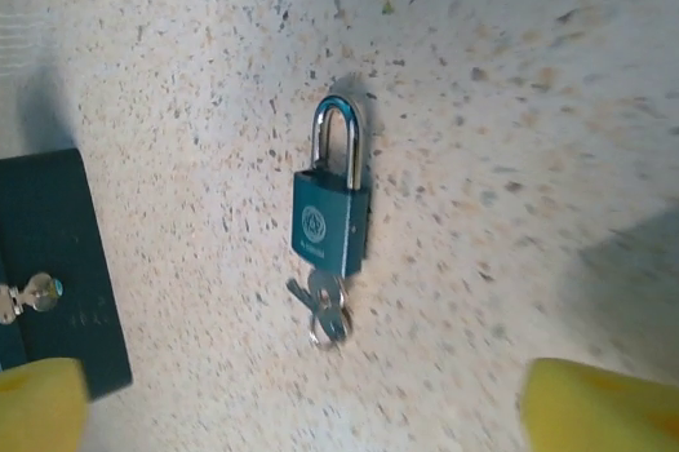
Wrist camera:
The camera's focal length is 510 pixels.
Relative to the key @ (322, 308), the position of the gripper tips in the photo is lower.
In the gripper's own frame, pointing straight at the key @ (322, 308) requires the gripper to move down.
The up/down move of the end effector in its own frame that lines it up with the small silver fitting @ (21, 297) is 116 millimetres down.
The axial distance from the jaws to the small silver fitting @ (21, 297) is 174 millimetres.
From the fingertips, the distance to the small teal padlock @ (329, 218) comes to 52 millimetres.
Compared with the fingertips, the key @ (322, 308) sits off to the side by 7 millimetres right.
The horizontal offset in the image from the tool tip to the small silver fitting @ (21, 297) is 167 millimetres left.
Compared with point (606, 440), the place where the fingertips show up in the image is higher.
